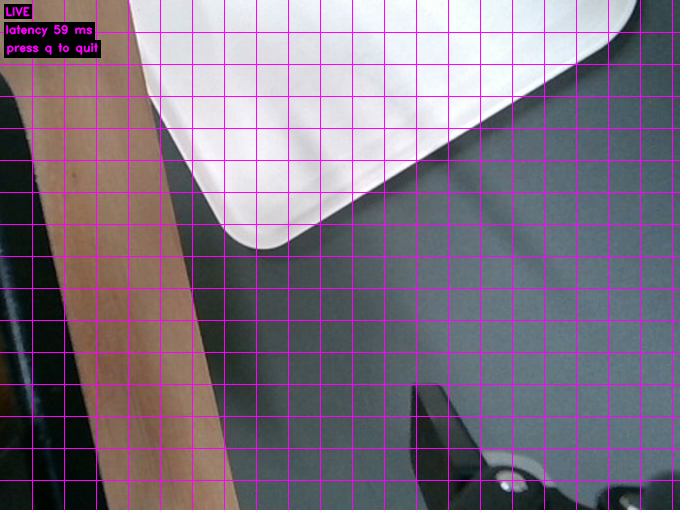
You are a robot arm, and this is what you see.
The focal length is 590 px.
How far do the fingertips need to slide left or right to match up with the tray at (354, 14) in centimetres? right by 5.8
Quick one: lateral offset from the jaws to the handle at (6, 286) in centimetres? left by 4.0
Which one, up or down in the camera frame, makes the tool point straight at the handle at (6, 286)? up
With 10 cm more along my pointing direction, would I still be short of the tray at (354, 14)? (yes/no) Yes.
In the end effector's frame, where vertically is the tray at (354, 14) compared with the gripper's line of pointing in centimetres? up by 13.4
